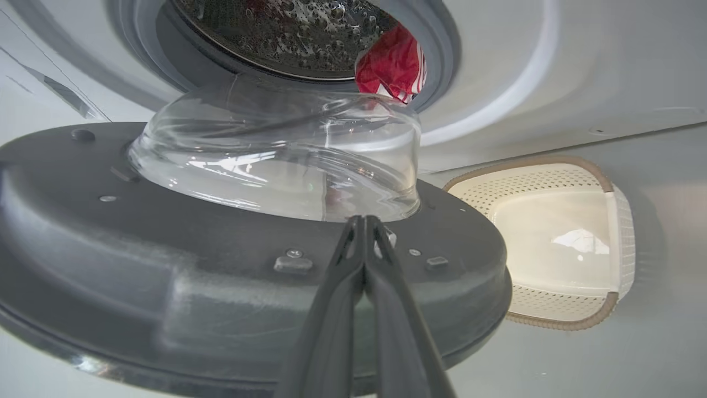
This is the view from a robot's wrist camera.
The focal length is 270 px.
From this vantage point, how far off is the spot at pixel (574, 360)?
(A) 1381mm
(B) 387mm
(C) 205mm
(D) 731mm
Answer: B
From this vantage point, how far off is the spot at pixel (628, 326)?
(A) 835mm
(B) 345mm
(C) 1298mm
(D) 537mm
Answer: B
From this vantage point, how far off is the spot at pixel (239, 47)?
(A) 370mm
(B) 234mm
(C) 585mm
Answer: A
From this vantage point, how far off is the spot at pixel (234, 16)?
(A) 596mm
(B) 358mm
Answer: B
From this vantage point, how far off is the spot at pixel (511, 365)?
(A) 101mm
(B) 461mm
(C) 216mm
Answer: B
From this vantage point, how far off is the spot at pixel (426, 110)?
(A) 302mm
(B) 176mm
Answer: A
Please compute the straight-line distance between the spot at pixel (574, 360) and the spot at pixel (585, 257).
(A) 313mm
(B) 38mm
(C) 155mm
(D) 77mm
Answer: C
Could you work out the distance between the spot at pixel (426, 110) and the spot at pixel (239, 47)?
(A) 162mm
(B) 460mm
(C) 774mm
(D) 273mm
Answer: D
